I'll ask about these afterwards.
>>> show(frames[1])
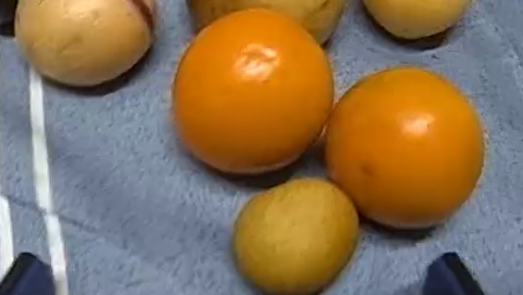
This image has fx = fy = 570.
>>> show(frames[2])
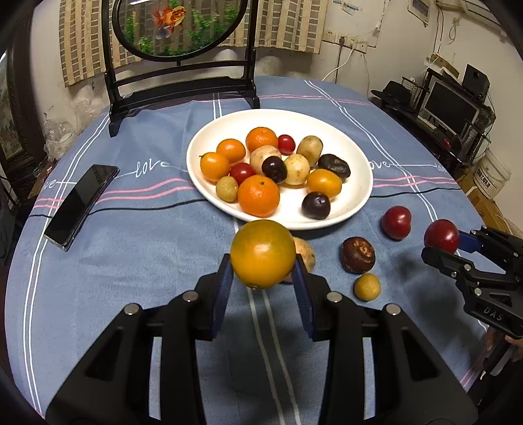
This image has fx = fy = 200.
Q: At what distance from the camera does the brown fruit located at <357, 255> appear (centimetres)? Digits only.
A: 17.6
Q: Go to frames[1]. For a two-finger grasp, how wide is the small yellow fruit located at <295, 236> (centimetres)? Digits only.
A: 2.8
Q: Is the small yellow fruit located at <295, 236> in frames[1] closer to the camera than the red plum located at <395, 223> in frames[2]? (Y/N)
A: Y
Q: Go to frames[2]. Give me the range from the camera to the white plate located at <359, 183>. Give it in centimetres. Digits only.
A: 24.7
